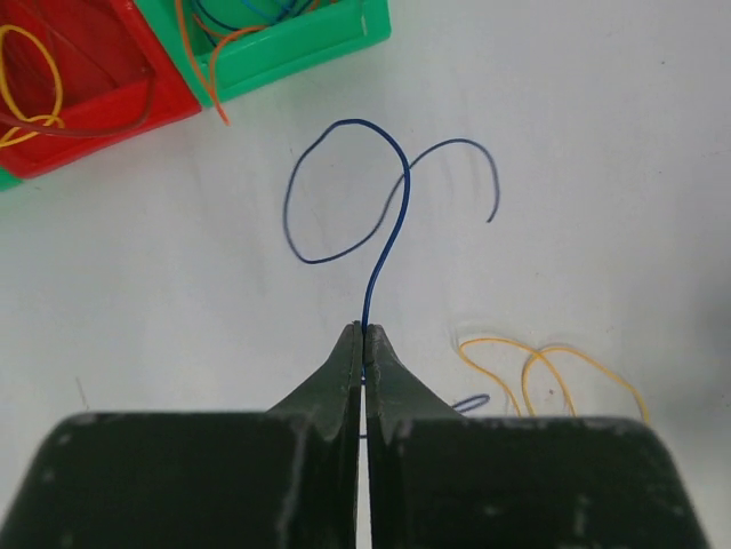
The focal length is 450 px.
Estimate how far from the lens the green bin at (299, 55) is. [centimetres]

I'd estimate 25.6 cm.

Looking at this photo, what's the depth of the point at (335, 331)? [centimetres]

I'd say 31.3 cm.

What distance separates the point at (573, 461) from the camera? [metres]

Roughly 0.032 m.

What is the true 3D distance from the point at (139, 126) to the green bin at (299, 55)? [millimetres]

Best guess: 105 mm.

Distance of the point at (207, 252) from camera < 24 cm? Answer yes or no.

No

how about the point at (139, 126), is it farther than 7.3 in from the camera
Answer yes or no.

Yes

